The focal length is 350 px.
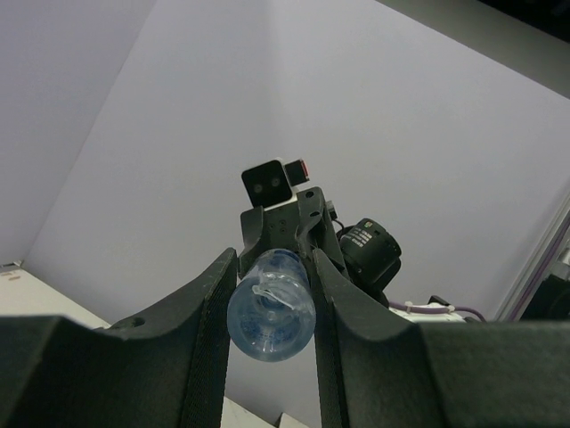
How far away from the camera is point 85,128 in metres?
0.82

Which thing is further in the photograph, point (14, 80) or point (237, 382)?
point (237, 382)

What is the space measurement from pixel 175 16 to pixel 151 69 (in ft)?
0.46

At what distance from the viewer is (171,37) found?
2.736 feet

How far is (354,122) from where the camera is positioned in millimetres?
796

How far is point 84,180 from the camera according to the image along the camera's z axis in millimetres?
851

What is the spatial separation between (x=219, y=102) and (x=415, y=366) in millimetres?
855

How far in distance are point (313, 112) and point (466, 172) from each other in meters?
0.37

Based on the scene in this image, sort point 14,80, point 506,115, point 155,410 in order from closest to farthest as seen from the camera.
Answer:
point 155,410, point 14,80, point 506,115

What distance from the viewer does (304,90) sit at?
807 millimetres

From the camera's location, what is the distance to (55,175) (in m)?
0.81

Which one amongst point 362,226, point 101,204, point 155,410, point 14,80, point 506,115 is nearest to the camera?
point 155,410

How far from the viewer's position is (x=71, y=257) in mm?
852

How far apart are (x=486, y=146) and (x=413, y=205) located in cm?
20.9

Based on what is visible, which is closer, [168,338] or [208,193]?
[168,338]

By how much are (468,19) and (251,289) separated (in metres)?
2.39

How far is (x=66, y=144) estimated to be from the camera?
0.80 meters

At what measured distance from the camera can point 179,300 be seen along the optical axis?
9.2 cm

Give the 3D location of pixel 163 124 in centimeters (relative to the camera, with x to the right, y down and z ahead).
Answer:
(-30.7, -22.2, 83.5)

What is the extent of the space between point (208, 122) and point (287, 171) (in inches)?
21.91

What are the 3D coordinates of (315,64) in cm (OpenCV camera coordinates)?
(5.9, -35.3, 80.5)

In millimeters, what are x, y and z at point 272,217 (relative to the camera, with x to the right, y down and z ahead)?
(-15, 0, 295)

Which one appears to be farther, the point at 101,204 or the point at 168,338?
the point at 101,204
